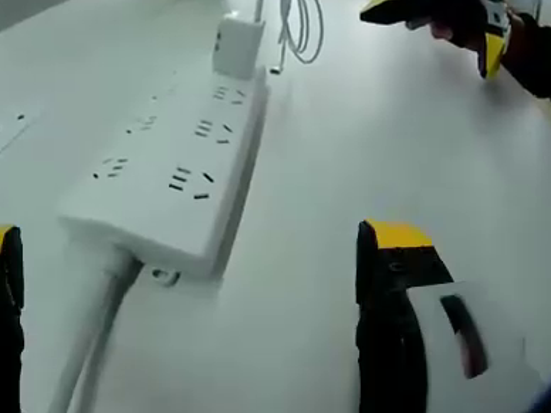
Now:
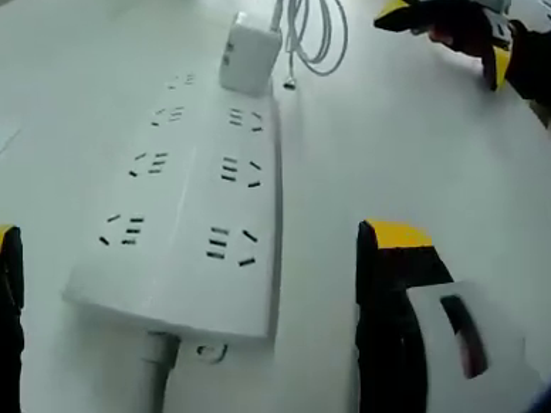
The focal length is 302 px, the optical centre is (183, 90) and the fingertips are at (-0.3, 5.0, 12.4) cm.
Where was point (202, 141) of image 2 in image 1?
[187, 108]
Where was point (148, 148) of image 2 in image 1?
[143, 114]
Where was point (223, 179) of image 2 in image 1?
[196, 135]
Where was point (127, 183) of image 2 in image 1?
[121, 138]
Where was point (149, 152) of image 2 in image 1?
[144, 117]
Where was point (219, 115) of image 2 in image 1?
[206, 91]
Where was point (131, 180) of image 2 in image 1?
[125, 136]
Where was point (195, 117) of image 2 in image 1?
[185, 91]
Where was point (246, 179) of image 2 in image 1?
[216, 137]
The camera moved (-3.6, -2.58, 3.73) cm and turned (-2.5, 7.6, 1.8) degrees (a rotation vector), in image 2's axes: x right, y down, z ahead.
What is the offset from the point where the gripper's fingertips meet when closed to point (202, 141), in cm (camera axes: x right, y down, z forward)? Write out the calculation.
In image 1: (187, 108)
Lens distortion: small
With the camera's turn undone = (187, 108) rotated by (2.5, -7.6, -1.8) degrees = (147, 95)
Parallax in x = 147 - 202 = -55 px
Pixels from centre = 147 - 183 = -36 px
Depth = (focal length * move right - pixels from centre * move ahead) / parallax = (302 * (-3.6) - (-36) * 3.73) / (-55) = (-1087.2 - (-134.28)) / (-55) = -952.92 / (-55) = 17.3 cm
Right of the camera = (x - centre x) * depth / focal length = (202 - 183) * 17.3 / 302 = 1.1 cm
Down from the camera = (y - centre y) * depth / focal length = (141 - 90) * 17.3 / 302 = 2.9 cm
Offset = (right, down, depth) - fingertips = (1.1, 2.9, 17.3) - (-0.3, 5.0, 12.4) = (1.4, -2.1, 4.9) cm
Would the fingertips close on that exact spot? no
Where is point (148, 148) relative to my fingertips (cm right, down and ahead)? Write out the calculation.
In image 1: (143, 114)
Lens distortion: small
With the camera's turn undone = (143, 114) rotated by (2.5, -7.6, -1.8) degrees = (102, 103)
Parallax in x = 102 - 148 = -46 px
Pixels from centre = 102 - 183 = -81 px
Depth = (focal length * move right - pixels from centre * move ahead) / parallax = (302 * (-3.6) - (-81) * 3.73) / (-46) = (-1087.2 - (-302.13)) / (-46) = -785.07 / (-46) = 17.1 cm
Right of the camera = (x - centre x) * depth / focal length = (148 - 183) * 17.1 / 302 = -2.0 cm
Down from the camera = (y - centre y) * depth / focal length = (148 - 90) * 17.1 / 302 = 3.3 cm
Offset = (right, down, depth) - fingertips = (-2.0, 3.3, 17.1) - (-0.3, 5.0, 12.4) = (-1.7, -1.7, 4.7) cm
Would the fingertips close on that exact spot? no
